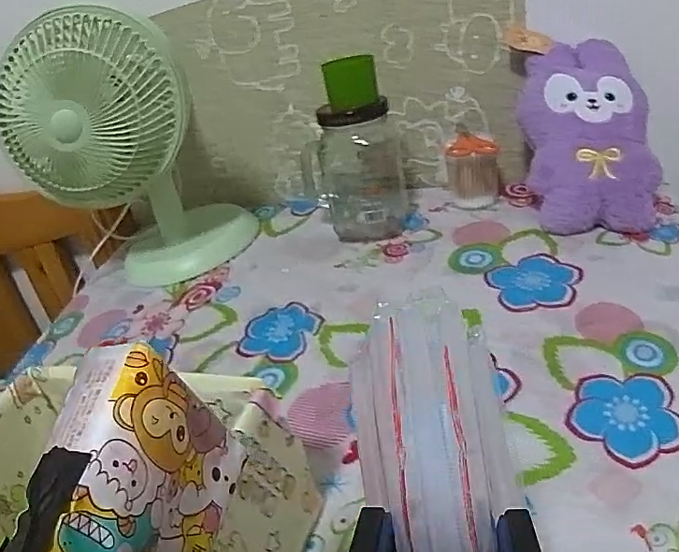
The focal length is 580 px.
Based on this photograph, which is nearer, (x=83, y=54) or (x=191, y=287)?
(x=83, y=54)

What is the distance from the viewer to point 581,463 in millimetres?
300

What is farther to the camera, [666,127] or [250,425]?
[666,127]

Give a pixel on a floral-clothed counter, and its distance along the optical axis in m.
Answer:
(634,489), 0.273 m

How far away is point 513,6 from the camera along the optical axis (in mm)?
577

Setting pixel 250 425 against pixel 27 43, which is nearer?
pixel 250 425

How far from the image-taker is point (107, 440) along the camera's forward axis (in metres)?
0.112

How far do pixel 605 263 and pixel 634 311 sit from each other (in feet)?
0.255

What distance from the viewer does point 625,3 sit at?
540mm

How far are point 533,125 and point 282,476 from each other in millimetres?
441

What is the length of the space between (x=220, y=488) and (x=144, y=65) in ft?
1.493

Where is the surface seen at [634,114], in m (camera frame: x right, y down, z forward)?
(0.286, -0.175, 0.514)

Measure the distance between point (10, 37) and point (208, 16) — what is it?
325 millimetres

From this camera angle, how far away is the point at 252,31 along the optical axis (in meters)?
0.656

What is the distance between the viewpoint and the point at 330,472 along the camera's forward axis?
0.341m

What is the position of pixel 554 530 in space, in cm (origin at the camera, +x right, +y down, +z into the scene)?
(11.1, 13.2, 26.6)

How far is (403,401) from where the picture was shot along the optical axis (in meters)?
0.130

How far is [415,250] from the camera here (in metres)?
0.564
